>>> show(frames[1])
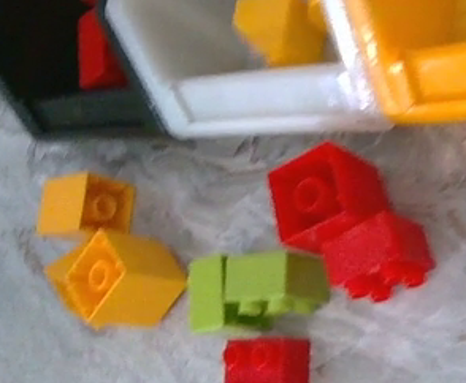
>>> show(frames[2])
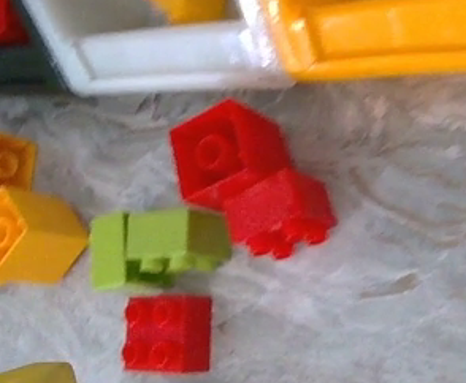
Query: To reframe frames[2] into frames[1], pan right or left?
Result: Left
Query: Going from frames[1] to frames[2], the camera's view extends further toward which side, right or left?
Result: Right
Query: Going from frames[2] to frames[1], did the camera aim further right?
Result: No
